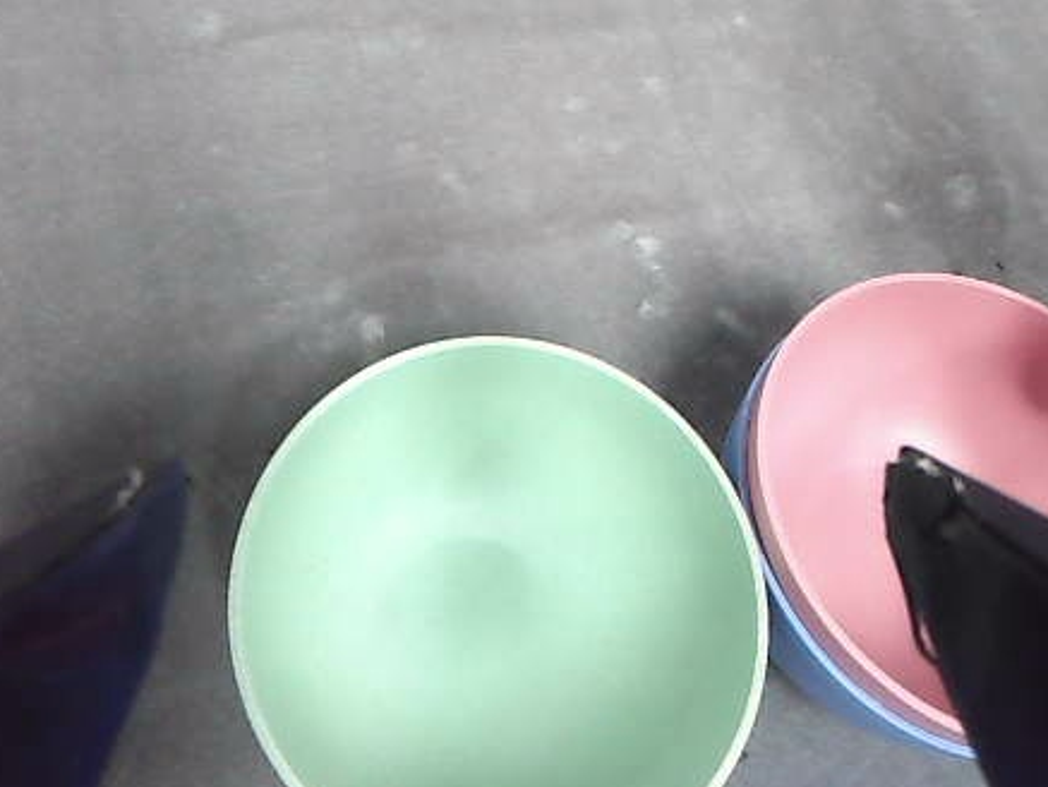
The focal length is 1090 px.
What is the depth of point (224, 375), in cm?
39.0
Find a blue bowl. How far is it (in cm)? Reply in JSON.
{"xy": [799, 656], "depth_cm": 33.3}
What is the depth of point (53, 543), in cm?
10.5
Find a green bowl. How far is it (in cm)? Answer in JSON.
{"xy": [497, 601], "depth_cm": 36.8}
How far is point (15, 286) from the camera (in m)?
0.388
